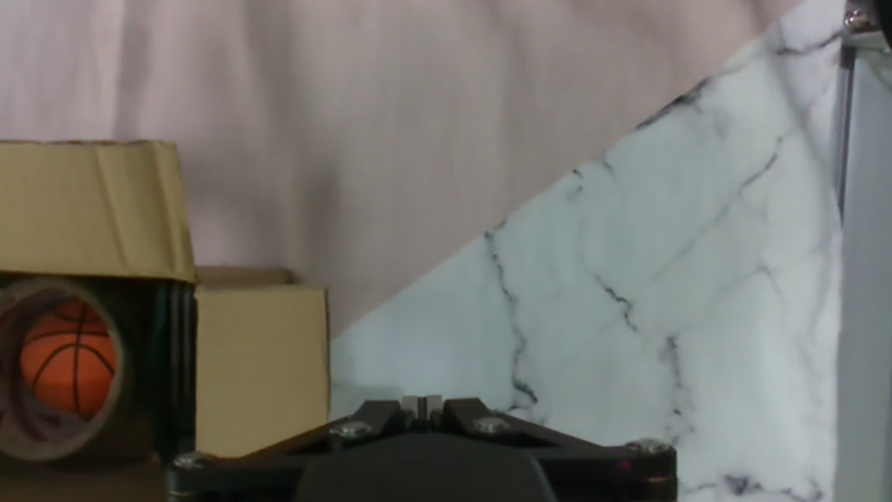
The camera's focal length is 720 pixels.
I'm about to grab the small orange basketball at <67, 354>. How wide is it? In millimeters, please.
49 mm
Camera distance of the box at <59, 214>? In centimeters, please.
25.8 cm
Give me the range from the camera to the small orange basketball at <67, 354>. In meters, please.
0.351 m
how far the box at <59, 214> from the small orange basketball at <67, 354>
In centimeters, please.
12.4 cm
